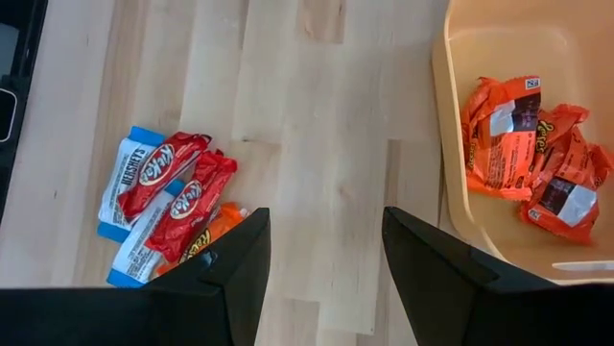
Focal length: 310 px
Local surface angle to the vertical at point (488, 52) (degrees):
89 degrees
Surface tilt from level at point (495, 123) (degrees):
34 degrees
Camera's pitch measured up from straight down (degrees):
7 degrees
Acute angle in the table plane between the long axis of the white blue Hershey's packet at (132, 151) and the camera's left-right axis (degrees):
73 degrees
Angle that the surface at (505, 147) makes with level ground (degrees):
19 degrees
